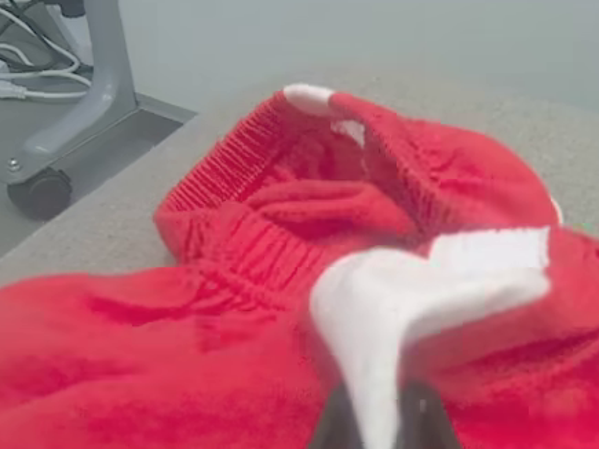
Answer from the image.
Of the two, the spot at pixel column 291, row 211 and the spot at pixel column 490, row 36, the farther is the spot at pixel column 490, row 36.
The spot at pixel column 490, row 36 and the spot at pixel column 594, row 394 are 57.5 centimetres apart.
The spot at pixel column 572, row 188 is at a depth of 24.2 centimetres.
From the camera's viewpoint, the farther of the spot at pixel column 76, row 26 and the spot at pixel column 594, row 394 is the spot at pixel column 76, row 26.
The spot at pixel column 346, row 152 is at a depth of 19.2 centimetres.
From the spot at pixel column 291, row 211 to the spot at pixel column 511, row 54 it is 51.3 centimetres.
